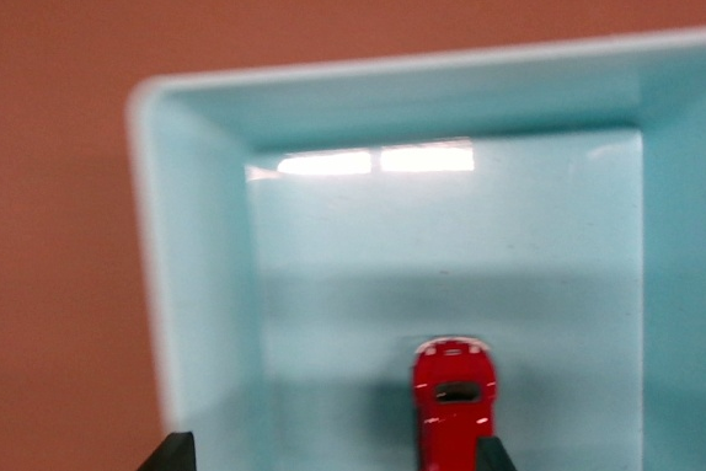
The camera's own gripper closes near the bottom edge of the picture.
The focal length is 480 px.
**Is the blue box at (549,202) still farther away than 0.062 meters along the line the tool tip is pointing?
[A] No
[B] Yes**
[B]

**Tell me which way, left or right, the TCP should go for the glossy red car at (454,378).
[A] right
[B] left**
[A]

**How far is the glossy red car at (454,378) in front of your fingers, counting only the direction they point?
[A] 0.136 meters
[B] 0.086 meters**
[B]

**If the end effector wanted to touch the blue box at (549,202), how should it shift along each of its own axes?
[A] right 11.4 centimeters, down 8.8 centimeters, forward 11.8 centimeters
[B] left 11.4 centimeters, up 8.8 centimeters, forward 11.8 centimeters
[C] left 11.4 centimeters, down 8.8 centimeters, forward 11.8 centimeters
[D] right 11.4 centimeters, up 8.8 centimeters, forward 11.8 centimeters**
[D]

